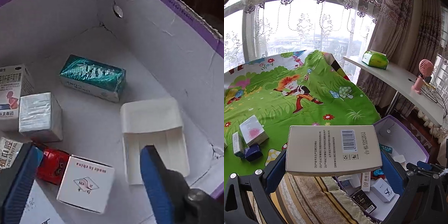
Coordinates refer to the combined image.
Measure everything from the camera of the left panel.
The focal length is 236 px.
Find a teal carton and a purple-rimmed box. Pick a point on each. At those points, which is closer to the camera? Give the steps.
Teal carton: at (94, 77), depth ≈ 25.1 cm
Purple-rimmed box: at (217, 44), depth ≈ 15.4 cm
Depths: 15.4 < 25.1
Closer to the camera: purple-rimmed box
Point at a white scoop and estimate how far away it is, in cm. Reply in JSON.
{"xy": [153, 134], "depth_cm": 22.9}
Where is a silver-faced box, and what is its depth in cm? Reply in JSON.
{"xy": [41, 117], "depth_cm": 22.1}
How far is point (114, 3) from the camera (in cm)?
26.8
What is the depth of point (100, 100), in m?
0.268
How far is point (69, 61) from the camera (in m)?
0.270
